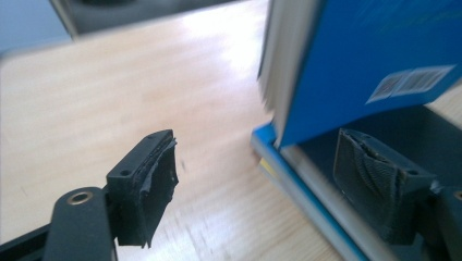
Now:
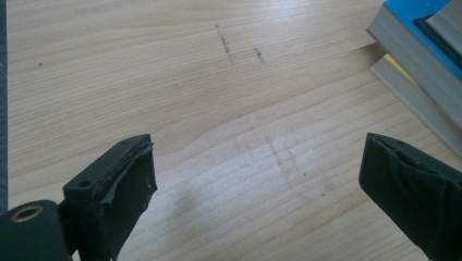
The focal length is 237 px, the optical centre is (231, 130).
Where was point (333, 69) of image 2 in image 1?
[233, 169]
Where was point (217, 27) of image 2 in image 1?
hidden
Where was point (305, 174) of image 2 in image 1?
[212, 251]
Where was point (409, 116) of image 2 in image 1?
[281, 198]
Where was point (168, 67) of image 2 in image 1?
hidden
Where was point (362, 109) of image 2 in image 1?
[250, 197]
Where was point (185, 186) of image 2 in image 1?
out of view
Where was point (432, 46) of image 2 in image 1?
[277, 158]
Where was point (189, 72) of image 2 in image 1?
hidden
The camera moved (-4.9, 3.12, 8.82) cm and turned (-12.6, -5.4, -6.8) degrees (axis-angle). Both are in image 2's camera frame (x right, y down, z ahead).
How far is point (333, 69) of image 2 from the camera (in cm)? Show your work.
Same point in image 1: (233, 169)
Lens distortion: small
Without the rotation = (233, 169) rotated by (12.6, 5.4, 6.8) degrees = (254, 118)
Parallax in x = 254 − 333 = -79 px
Pixels from centre = 254 − 231 = 23 px
Depth = (focal length × move right − pixels from centre × move ahead) ÷ parallax = (237 × (-4.9) − 23 × 8.82) ÷ (-79) = (-1161.3 − 202.86) ÷ (-79) = -1364.16 ÷ (-79) = 17.3 cm
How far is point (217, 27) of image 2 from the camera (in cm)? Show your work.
Same point in image 1: hidden, so can't triangulate
Estimated depth ≈ 18.2 cm
